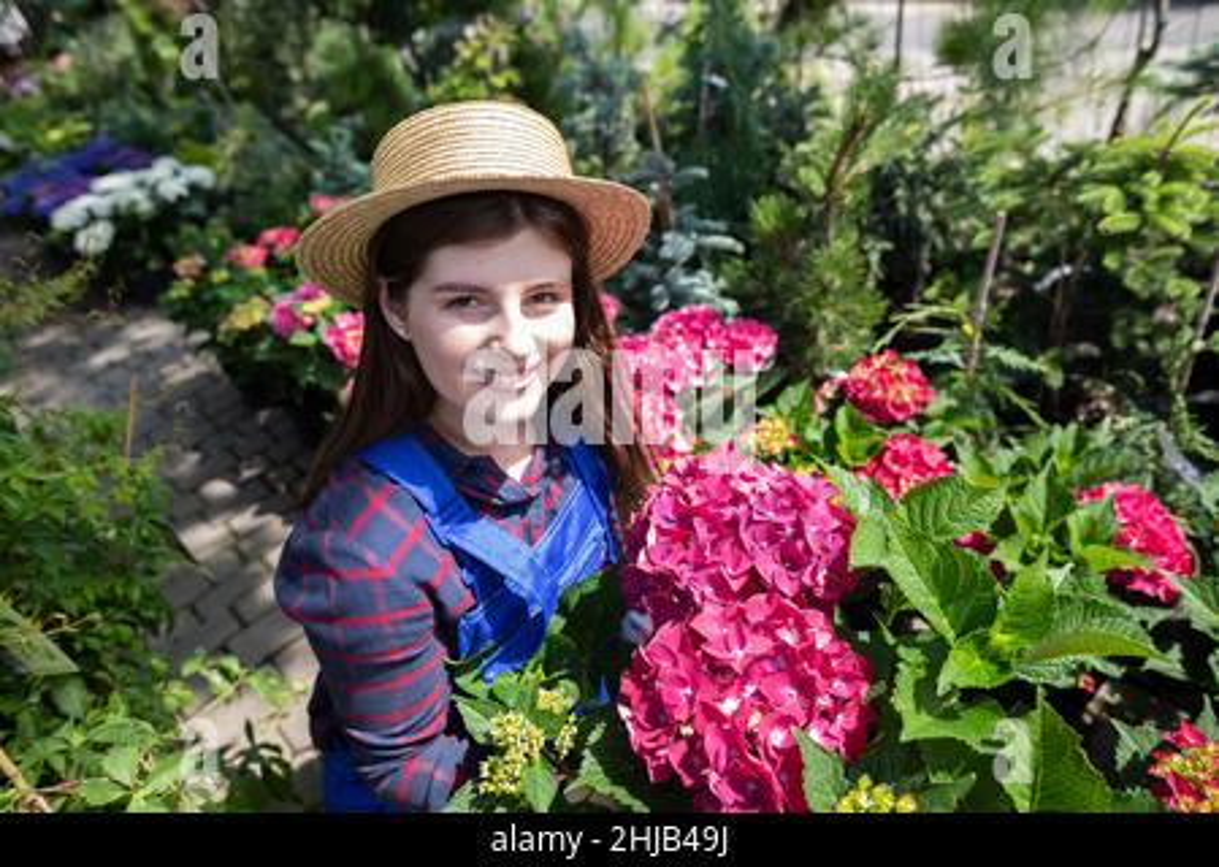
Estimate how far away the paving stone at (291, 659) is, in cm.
287.5
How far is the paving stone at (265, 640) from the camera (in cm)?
297.1
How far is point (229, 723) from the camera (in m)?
2.697
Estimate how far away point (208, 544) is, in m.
3.418
